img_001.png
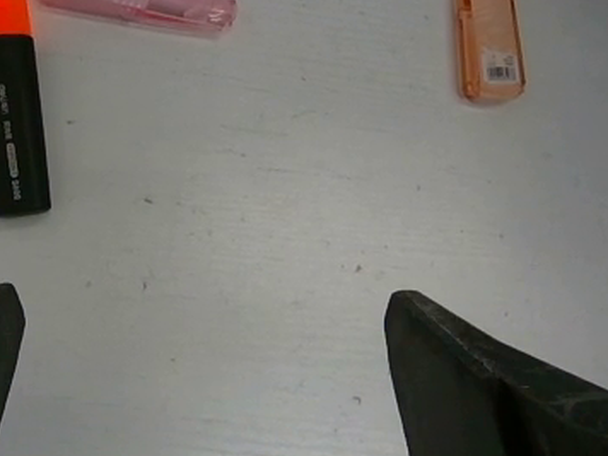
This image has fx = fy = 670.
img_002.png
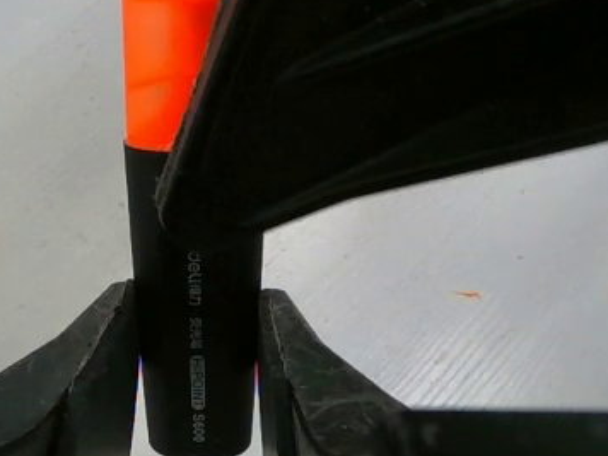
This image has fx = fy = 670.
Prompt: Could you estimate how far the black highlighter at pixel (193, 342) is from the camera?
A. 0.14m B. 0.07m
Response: A

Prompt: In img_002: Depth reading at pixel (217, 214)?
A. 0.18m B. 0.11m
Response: B

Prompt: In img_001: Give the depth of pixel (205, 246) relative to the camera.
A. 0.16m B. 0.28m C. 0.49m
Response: B

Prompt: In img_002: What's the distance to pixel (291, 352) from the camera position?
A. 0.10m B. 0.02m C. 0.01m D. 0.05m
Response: A

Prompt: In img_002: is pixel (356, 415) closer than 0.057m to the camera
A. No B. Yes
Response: A

